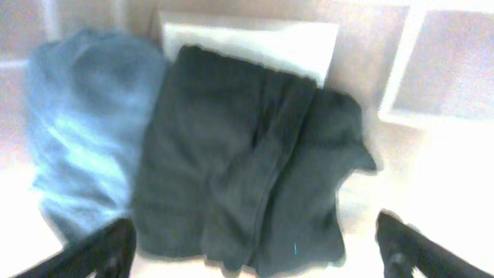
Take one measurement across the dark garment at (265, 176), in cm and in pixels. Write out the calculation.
Physical size ≈ 13.6 cm
Edges: (144, 142), (334, 196)
Apparent size = √((334 - 144)² + (196 - 142)²) = 198 px
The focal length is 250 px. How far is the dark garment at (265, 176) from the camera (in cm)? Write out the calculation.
Depth = focal length · physical size / apparent size = 250 · 13.6 / 198 = 17.2 cm
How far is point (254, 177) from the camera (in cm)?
16.0
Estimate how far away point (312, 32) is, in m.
0.171
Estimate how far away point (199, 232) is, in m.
0.183
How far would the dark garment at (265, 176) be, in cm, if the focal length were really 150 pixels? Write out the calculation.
Depth = focal length · physical size / apparent size = 150 · 13.6 / 198 = 10.3 cm
